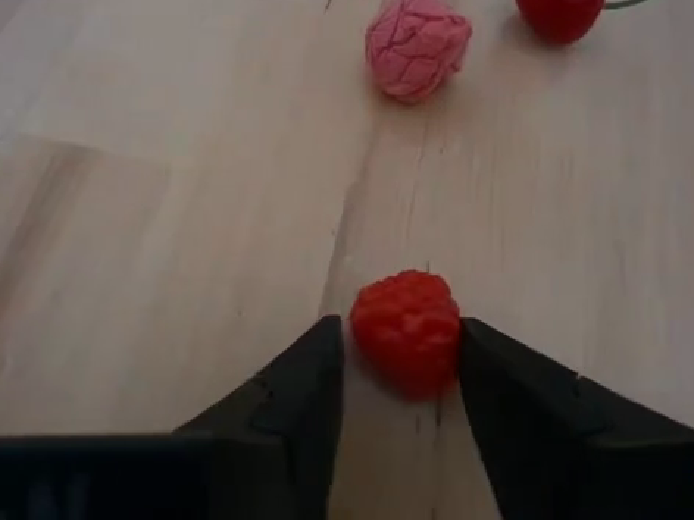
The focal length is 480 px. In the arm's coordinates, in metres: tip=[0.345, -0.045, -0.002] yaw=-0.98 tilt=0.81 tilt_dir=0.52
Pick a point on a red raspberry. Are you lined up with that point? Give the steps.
Red raspberry: pixel (406, 329)
Where the gripper would land if it went straight down: (400, 343)
Offset right in the image ~ 0.000 m
Offset up in the image ~ 0.000 m
Image right, in the arm's axes = (cos(yaw), sin(yaw)) = (cos(-0.98), sin(-0.98)) = (0.557, -0.830)
Image up, in the arm's axes = (-sin(yaw), cos(yaw)) = (0.830, 0.557)
Move = offset right * image right + offset up * image up = 0.000 * (0.557, -0.830) + 0.000 * (0.830, 0.557) = (0.000, 0.000) m
New position = tip + move = (0.345, -0.045) + (0.000, 0.000) = (0.345, -0.045) m
Distance to move = sqrt(0.000**2 + 0.000**2) = 0.000 m
Lined up (within 0.02 m)? 0.000 < 0.02, so yes
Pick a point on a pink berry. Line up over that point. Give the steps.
Pink berry: pixel (418, 46)
Where the gripper would land if it went straight down: (400, 343)
Offset right in the image ~ 0.005 m
Offset up in the image ~ 0.074 m
Image right, in the arm's axes = (cos(yaw), sin(yaw)) = (cos(-0.98), sin(-0.98)) = (0.557, -0.830)
Image up, in the arm's axes = (-sin(yaw), cos(yaw)) = (0.830, 0.557)
Move = offset right * image right + offset up * image up = 0.005 * (0.557, -0.830) + 0.074 * (0.830, 0.557) = (0.064, 0.037) m
New position = tip + move = (0.345, -0.045) + (0.064, 0.037) = (0.409, -0.008) m
Distance to move = sqrt(0.064**2 + 0.037**2) = 0.074 m
Lined up before the move (within 0.02 m)? 0.074 >= 0.02, so no
